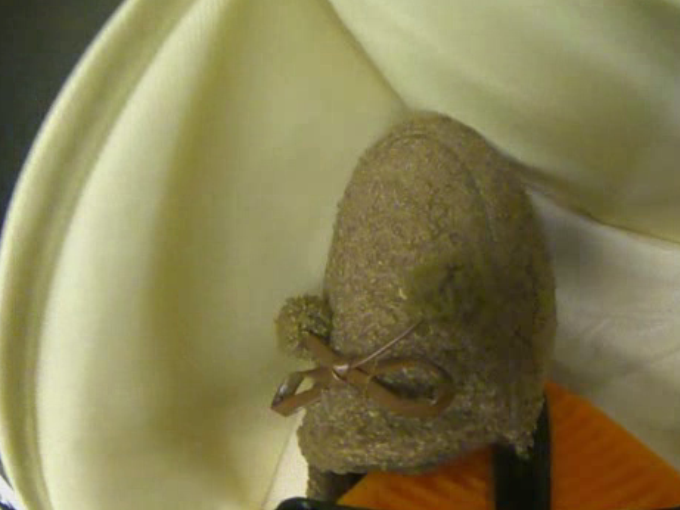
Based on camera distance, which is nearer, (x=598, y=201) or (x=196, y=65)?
(x=196, y=65)

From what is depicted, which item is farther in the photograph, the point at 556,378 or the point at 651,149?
the point at 556,378

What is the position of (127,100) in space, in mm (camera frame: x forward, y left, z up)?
(89, 47, 33)

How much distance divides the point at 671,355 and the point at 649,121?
0.456 ft

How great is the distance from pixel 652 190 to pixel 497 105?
54 millimetres

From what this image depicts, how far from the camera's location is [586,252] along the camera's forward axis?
182 millimetres

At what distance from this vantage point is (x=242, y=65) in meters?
0.109

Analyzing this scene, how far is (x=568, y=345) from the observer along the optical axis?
0.596ft

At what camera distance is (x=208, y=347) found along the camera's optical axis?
0.151 m

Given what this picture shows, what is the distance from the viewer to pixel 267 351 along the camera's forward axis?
17.8 cm

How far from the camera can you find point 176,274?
0.127m

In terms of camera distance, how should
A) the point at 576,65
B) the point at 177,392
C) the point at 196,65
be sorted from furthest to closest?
the point at 177,392, the point at 196,65, the point at 576,65

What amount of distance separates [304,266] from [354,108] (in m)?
0.064

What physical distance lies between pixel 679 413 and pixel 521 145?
0.147 metres

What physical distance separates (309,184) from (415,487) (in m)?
0.104

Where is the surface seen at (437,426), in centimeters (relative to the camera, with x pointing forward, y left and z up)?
(10.6, -1.9, -4.6)

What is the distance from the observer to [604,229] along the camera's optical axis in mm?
179

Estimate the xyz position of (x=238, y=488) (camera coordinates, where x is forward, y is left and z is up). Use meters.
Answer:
(0.202, 0.059, -0.123)

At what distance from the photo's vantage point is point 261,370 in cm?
18.0

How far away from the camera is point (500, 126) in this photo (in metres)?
0.133

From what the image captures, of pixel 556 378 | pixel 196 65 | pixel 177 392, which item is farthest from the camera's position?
pixel 556 378

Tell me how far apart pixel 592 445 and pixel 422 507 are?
0.044m
